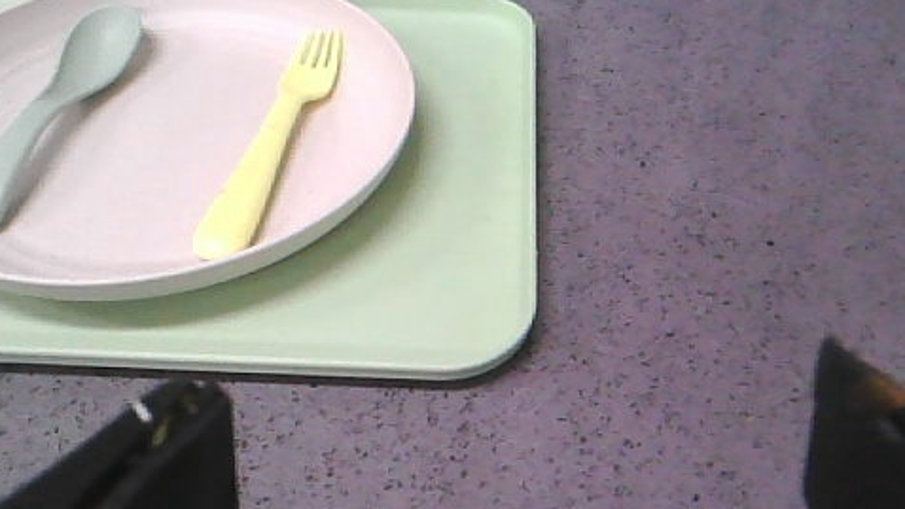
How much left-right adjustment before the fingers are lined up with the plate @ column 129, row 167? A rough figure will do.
Left: 17 centimetres.
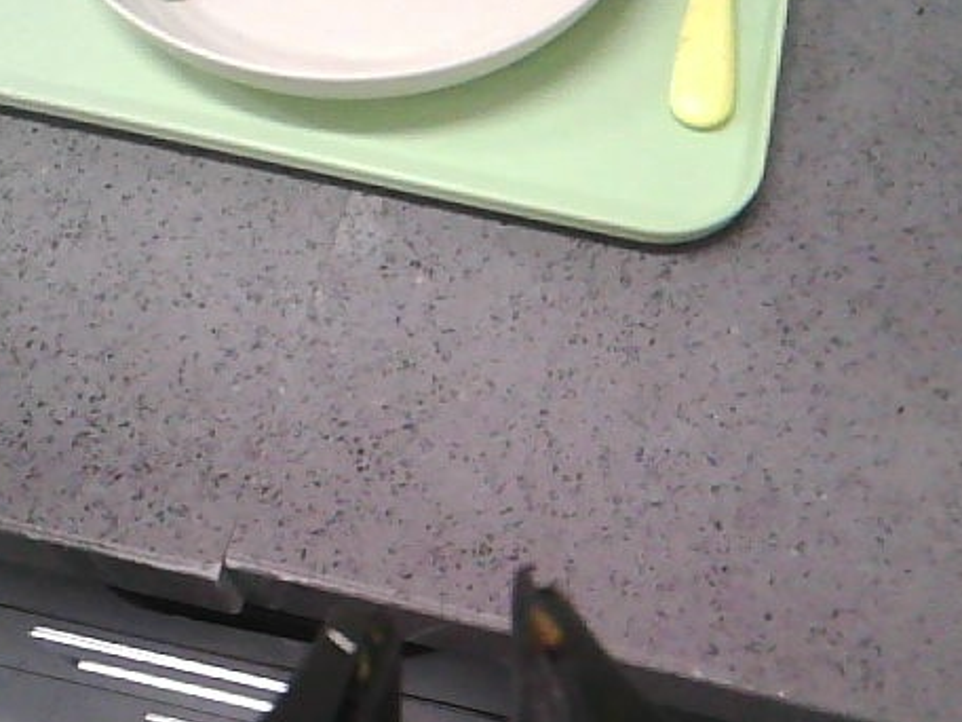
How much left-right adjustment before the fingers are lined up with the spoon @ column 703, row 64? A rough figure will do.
Right: 9 centimetres.
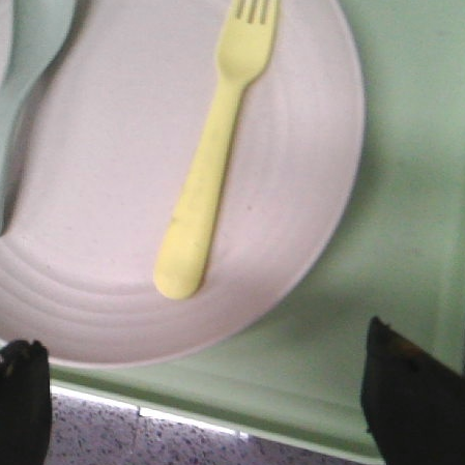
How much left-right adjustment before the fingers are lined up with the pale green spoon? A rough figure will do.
Left: 8 centimetres.
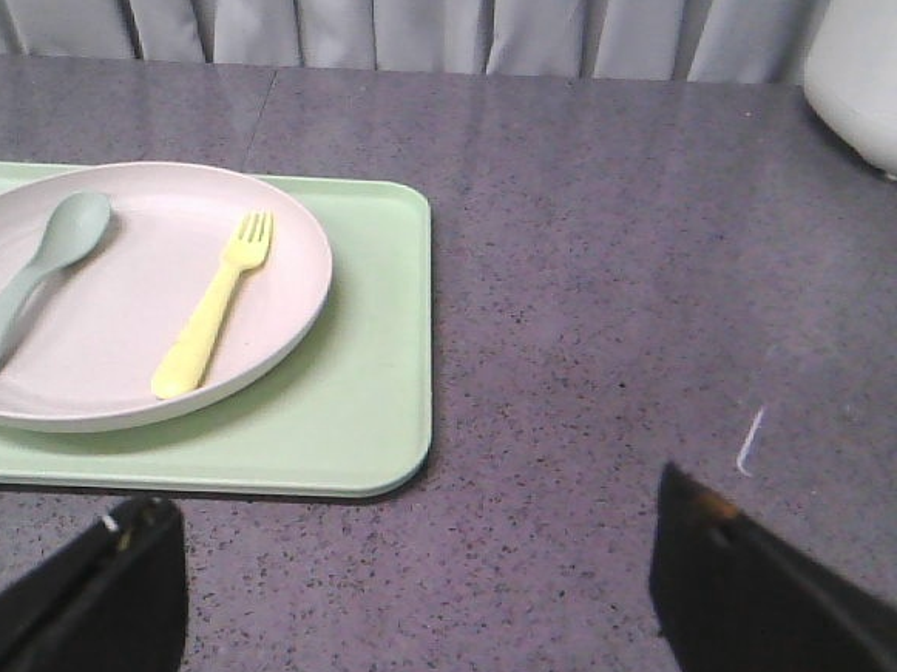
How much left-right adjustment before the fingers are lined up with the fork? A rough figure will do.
Left: 11 centimetres.
